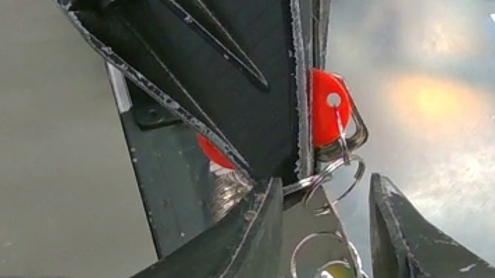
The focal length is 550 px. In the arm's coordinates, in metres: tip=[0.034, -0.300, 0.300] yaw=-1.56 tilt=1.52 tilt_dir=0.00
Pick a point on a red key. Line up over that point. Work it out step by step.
Red key: at (327, 106)
Going straight down, the gripper lands at: (320, 196)
Gap right in the picture ≈ -0.003 m
Gap up in the picture ≈ 0.018 m
Picture right, in the arm's axes = (cos(yaw), sin(yaw)) = (cos(-1.56), sin(-1.56)) = (0.011, -1.000)
Picture up, in the arm's axes = (-sin(yaw), cos(yaw)) = (1.000, 0.011)
Move = gap right × picture right + gap up × picture up = -0.003 × (0.011, -1.000) + 0.018 × (1.000, 0.011) = (0.018, 0.003) m
Goal = tip + move = (0.034, -0.300) + (0.018, 0.003) = (0.052, -0.297) m
Length of the move = √(0.018² + 0.003²) = 0.018 m
Lined up to begin with (within 0.02 m)? 0.018 < 0.02, so yes
